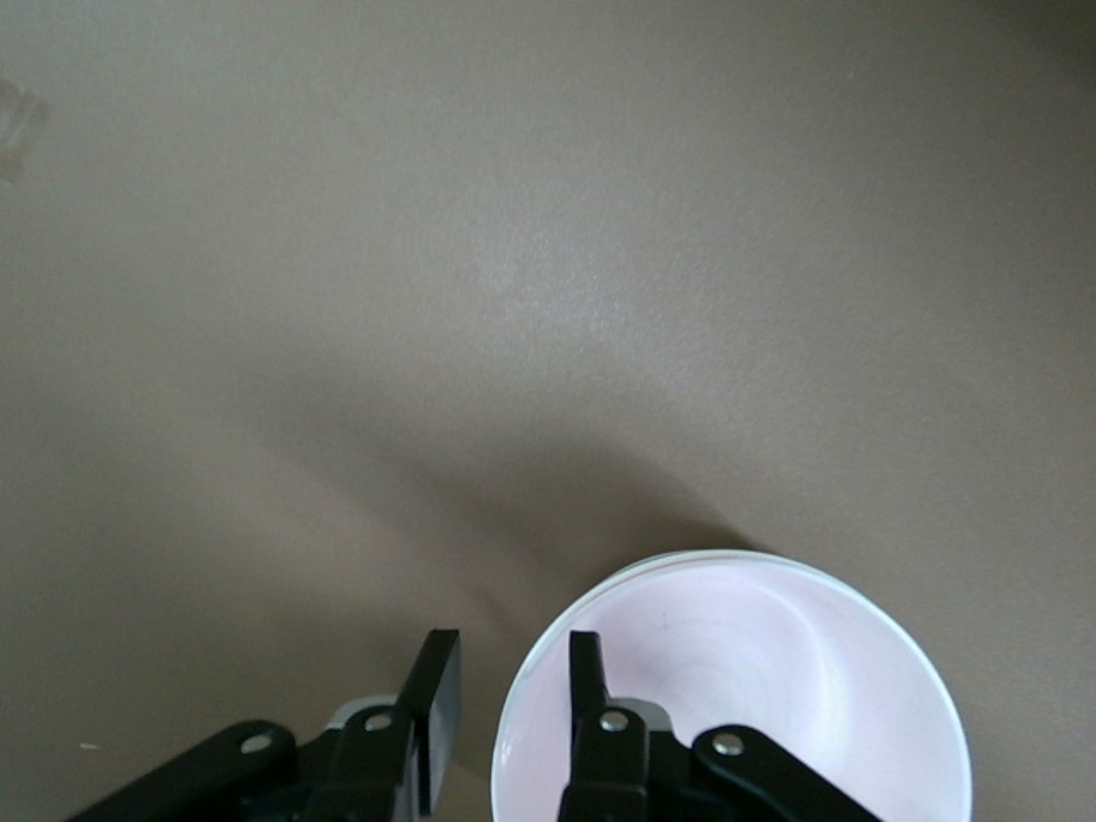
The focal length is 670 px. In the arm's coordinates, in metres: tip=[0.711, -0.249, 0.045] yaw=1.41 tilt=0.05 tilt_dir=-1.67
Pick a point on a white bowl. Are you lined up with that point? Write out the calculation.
White bowl: pixel (744, 637)
Where the gripper would land: (528, 595)
Error right in the image ≈ 0.067 m
Error up in the image ≈ -0.010 m
Image right, in the arm's axes = (cos(yaw), sin(yaw)) = (cos(1.41), sin(1.41)) = (0.160, 0.987)
Image up, in the arm's axes = (-sin(yaw), cos(yaw)) = (-0.987, 0.160)
Move = error right * image right + error up * image up = 0.067 * (0.160, 0.987) + (-0.010) * (-0.987, 0.160) = (0.021, 0.065) m
Goal = tip + move = (0.711, -0.249) + (0.021, 0.065) = (0.732, -0.184) m
Length of the move = sqrt(0.021^2 + 0.065^2) = 0.068 m
Lined up (within 0.02 m)? 0.068 >= 0.02, so no
